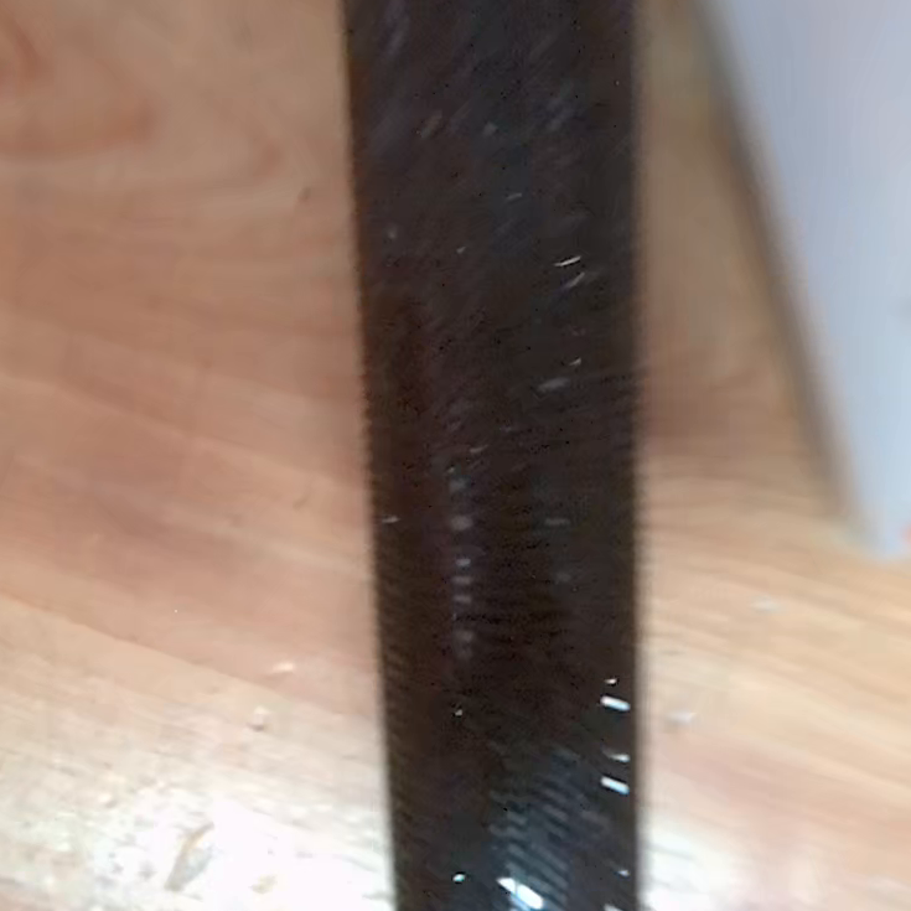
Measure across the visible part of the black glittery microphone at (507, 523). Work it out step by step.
True span ≈ 3.5 cm
Endpoints: (374, 525), (639, 522)
Apparent span = √((639 - 374)² + (525 - 522)²) = 265 px
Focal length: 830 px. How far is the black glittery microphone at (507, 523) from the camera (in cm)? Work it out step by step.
Depth = focal length × true span / apparent span = 830 × 3.5 / 265 = 11.0 cm
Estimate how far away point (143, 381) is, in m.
0.131
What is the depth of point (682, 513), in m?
0.145
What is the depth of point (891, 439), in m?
0.131
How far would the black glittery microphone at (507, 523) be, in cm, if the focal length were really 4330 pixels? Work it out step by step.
Depth = focal length × true span / apparent span = 4330 × 3.5 / 265 = 57.2 cm
